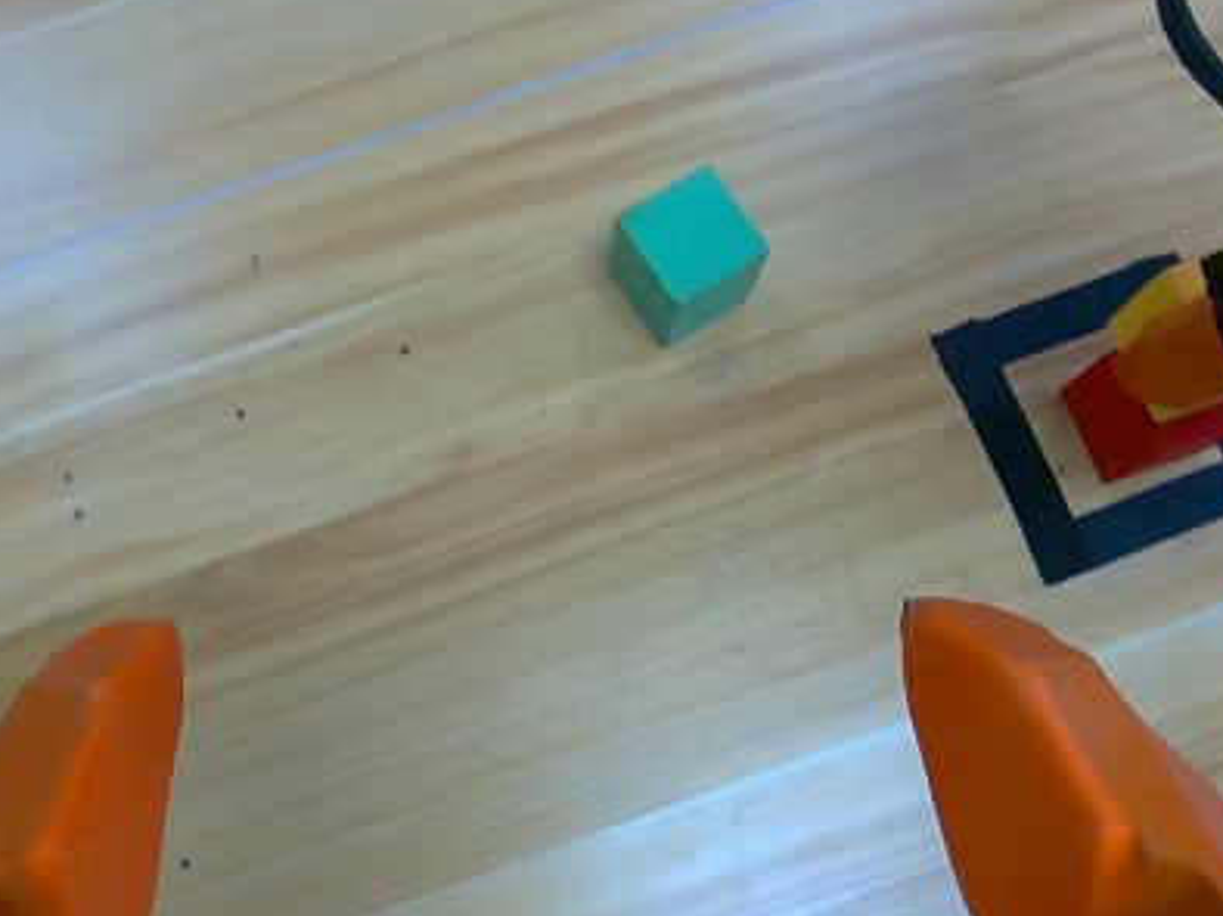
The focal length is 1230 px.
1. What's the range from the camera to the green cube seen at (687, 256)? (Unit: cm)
42.7 centimeters
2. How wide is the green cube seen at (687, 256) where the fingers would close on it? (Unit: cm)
5.3 centimeters
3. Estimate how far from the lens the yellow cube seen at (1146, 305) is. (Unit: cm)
37.3 centimeters
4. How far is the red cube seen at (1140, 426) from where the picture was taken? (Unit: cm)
41.3 centimeters
